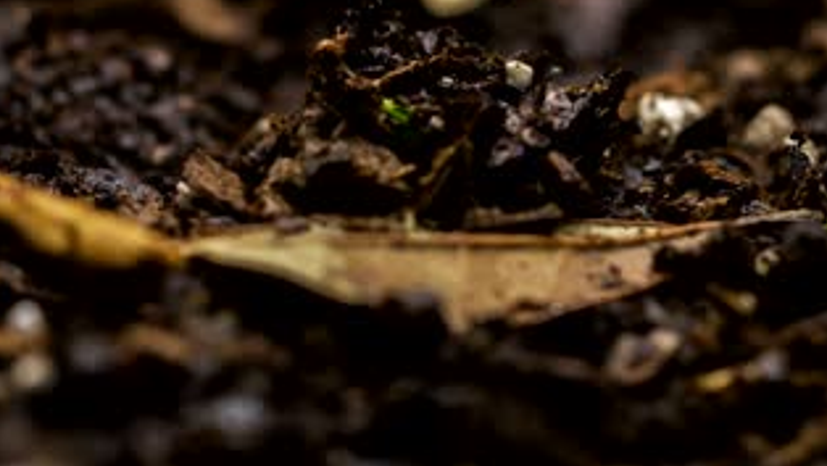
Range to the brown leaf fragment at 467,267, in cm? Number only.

13.2

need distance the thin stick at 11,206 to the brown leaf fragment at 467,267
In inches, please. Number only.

1.0

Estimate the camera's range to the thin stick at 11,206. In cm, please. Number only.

13.3

